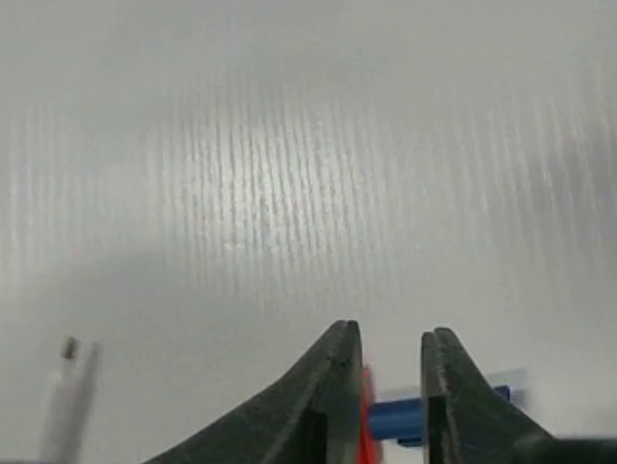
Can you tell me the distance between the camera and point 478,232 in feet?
0.699

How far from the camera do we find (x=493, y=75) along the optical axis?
0.216 m

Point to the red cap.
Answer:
[365, 447]

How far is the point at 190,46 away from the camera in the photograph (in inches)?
10.55

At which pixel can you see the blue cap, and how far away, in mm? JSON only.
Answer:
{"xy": [399, 417], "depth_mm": 210}

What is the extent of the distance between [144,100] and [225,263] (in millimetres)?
67

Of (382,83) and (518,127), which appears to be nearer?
(518,127)

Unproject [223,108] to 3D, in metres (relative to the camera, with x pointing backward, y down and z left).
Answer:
(-0.259, -0.041, 0.027)

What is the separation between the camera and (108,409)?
10.46 inches

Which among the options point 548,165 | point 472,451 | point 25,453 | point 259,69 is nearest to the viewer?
point 472,451

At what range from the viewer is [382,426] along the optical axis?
212mm

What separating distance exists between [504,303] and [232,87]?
0.117 metres

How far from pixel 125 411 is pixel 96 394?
13 mm

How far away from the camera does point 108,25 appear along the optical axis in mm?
286

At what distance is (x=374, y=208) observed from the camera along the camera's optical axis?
22.9 cm

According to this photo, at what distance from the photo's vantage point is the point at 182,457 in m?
0.086

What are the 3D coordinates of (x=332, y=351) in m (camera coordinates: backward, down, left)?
(-0.124, 0.020, -0.004)

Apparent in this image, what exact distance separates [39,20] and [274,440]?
25.6cm

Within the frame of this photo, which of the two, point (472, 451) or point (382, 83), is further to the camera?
point (382, 83)
